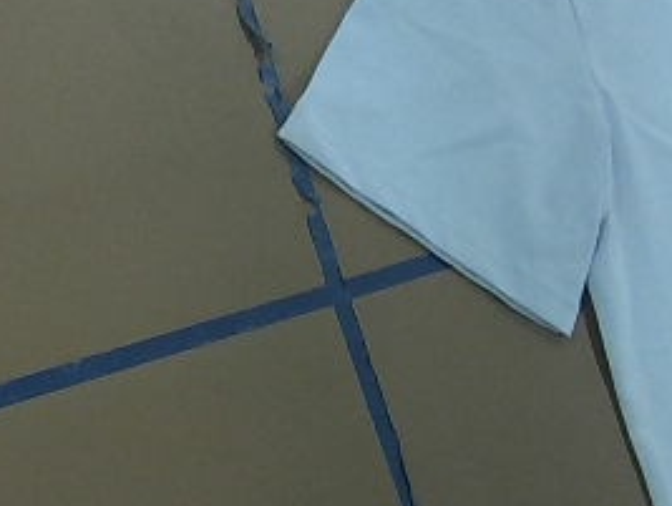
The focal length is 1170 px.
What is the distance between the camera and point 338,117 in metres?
0.572

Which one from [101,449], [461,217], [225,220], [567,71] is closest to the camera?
[101,449]

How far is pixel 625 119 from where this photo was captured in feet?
2.149

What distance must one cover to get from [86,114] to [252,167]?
0.269 feet

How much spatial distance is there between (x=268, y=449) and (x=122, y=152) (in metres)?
0.147

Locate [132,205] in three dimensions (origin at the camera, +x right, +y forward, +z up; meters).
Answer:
(-0.090, 0.512, 0.021)

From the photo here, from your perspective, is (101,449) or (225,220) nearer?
(101,449)

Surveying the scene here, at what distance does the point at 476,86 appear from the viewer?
2.020ft

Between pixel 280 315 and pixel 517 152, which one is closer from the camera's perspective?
pixel 280 315

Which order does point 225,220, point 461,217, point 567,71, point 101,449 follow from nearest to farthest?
point 101,449
point 225,220
point 461,217
point 567,71

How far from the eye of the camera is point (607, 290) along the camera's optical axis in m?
0.624

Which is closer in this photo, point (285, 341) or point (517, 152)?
point (285, 341)

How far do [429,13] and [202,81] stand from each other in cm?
13.6

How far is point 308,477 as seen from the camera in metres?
0.522

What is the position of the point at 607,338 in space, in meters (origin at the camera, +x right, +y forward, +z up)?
(0.136, 0.617, -0.044)

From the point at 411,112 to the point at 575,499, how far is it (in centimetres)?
20.5

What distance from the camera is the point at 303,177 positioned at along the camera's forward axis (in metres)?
0.557

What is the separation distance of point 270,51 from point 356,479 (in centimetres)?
20.5

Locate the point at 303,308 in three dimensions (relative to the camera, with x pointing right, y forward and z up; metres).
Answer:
(-0.015, 0.541, -0.025)

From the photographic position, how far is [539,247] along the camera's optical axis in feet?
1.998

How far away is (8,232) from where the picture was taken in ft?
1.584

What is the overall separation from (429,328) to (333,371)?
5.7cm

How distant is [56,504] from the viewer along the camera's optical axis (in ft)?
1.531
